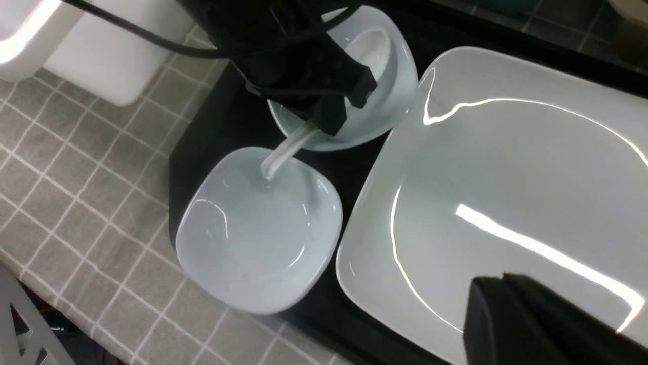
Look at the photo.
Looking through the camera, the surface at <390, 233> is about 369 mm away.
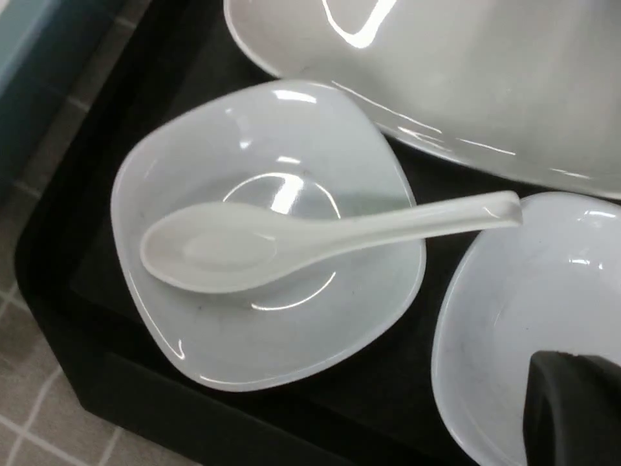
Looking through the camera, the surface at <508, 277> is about 257 mm away.
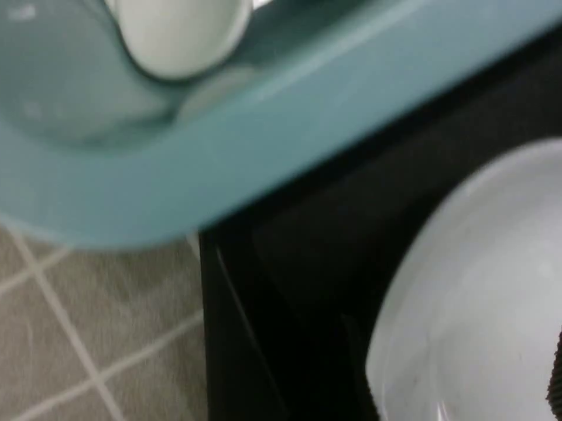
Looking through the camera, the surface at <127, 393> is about 165 mm away.
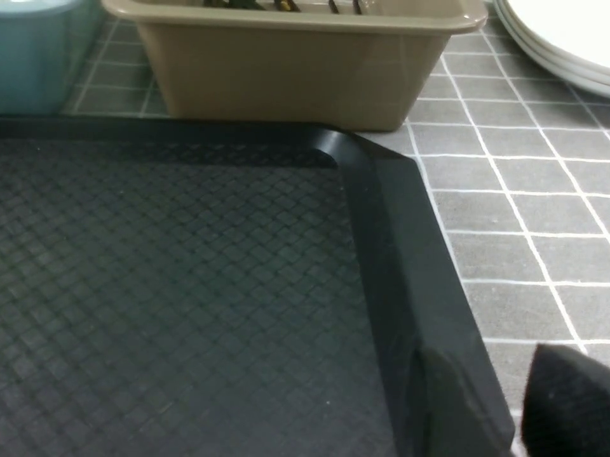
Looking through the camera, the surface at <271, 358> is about 249 mm away.
